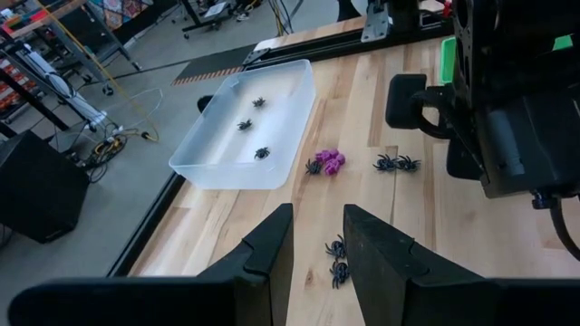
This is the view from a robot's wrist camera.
Work out how far the spot at pixel <128, 172> is from the camera's viewpoint. Report lengths in feet. Number only.
Answer:
7.6
Quick one: depth of the spot at pixel <516, 248>, in feet? Number only.
Answer:
0.9
Does the spot at pixel <179, 128> or the spot at pixel <545, 218> sit farther from the camera?
Answer:
spot at pixel <179, 128>
Is the spot at pixel <98, 184> nearer the camera than the spot at pixel <84, 32>, or is it the reverse?
Answer:
spot at pixel <98, 184>
distance camera the spot at pixel <333, 199>
Report lengths in feet. Number only.
Answer:
1.2
